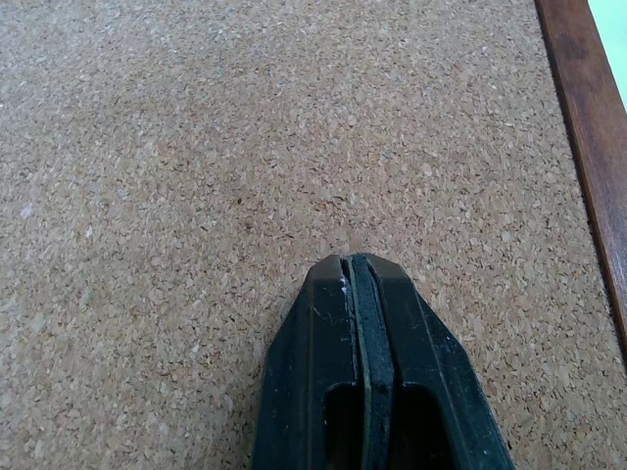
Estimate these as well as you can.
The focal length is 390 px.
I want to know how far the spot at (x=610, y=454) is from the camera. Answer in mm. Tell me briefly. The z-distance from the camera to the spot at (x=610, y=454) is 84 mm.
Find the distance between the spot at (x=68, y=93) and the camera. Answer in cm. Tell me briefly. The camera sees the spot at (x=68, y=93) at a depth of 14.8 cm.
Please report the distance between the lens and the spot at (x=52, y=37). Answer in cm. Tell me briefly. Measured from the camera, the spot at (x=52, y=37) is 16.4 cm away.
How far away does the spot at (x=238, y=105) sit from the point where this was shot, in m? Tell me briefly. The spot at (x=238, y=105) is at a depth of 0.138 m.
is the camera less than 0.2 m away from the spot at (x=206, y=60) Yes
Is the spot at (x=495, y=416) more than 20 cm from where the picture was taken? No
